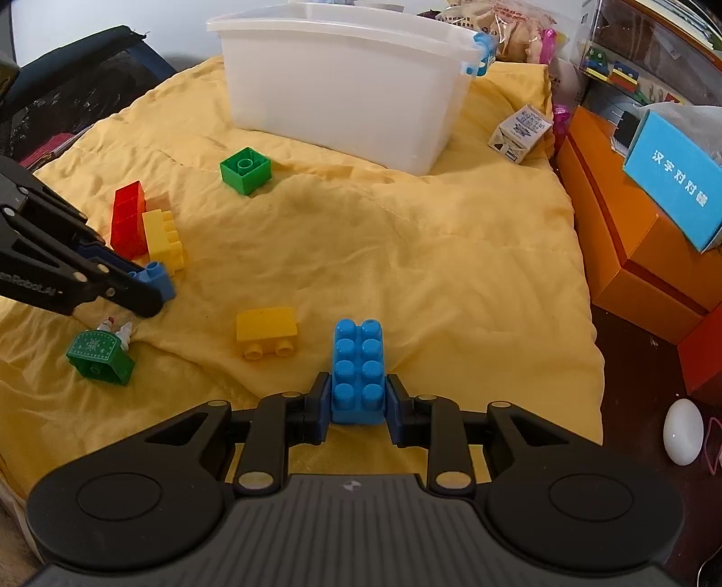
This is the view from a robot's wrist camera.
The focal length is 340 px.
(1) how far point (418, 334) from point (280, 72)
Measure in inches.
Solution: Looks like 10.8 in.
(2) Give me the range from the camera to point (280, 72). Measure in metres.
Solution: About 0.261 m.
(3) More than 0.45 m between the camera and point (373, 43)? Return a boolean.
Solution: False
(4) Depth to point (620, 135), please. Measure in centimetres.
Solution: I'd say 24.6 cm.
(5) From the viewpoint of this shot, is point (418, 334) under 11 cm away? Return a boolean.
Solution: False
